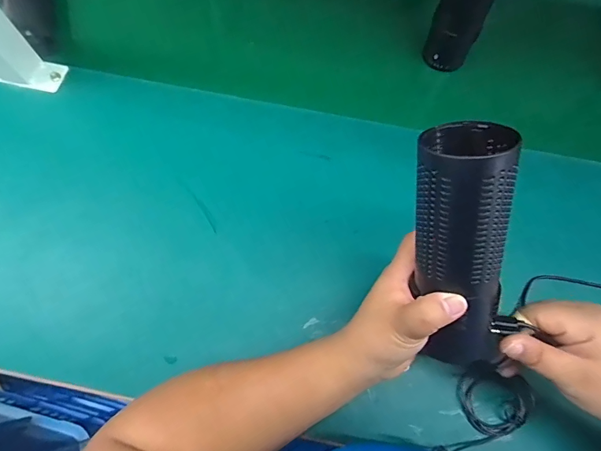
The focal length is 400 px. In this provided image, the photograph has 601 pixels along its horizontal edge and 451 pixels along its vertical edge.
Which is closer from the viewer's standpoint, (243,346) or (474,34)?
(243,346)

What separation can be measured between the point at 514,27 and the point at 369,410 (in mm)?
558

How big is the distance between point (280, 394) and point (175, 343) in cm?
13.8

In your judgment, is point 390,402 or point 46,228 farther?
point 46,228

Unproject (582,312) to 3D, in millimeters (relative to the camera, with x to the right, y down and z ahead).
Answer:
(197, 61, 277)

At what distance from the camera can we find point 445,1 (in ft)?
1.463

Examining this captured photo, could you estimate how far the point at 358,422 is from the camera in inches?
14.48

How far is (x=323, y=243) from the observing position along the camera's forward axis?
421 millimetres

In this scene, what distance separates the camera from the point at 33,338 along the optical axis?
0.383 meters

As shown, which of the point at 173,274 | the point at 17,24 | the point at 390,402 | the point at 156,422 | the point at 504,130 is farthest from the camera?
the point at 17,24

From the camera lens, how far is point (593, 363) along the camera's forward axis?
0.267 m

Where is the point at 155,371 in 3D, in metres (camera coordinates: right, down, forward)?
(-0.138, 0.139, 0.377)

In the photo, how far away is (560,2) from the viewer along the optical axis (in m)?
0.494

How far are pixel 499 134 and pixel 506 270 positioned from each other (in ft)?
1.228

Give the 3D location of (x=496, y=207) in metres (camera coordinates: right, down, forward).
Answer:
(0.109, -0.010, 0.220)

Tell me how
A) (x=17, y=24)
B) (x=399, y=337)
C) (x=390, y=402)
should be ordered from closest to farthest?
(x=399, y=337) < (x=390, y=402) < (x=17, y=24)

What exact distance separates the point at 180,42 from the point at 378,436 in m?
0.607

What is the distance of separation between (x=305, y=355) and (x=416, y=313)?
105 mm

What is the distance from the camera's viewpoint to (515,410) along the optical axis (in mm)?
364

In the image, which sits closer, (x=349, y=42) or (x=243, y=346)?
(x=243, y=346)

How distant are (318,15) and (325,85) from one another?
11.2cm

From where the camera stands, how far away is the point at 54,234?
424 mm

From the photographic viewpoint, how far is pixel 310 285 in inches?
16.02
